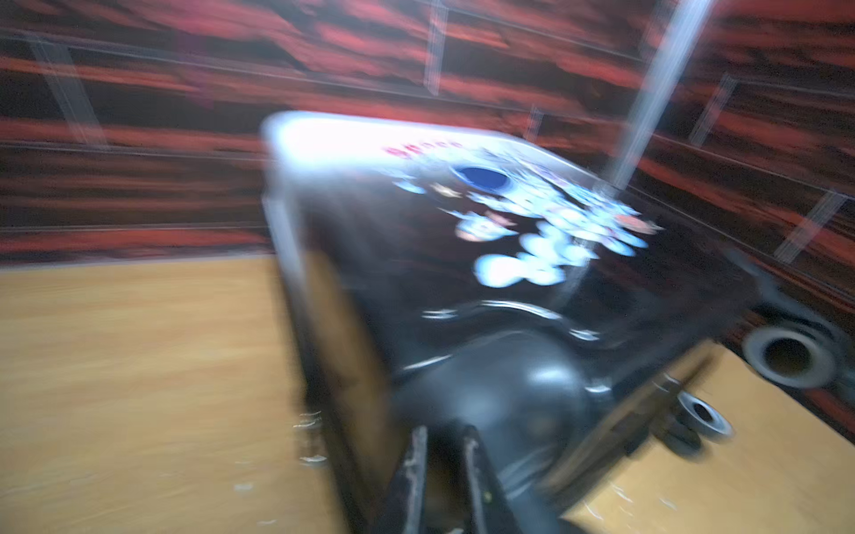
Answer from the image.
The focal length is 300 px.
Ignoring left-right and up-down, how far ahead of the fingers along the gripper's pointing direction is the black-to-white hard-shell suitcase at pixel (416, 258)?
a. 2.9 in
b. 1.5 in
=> a.
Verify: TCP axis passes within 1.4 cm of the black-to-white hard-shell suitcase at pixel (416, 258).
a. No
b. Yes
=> a.
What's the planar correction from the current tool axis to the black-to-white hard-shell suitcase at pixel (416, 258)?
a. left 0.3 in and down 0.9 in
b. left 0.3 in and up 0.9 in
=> b.
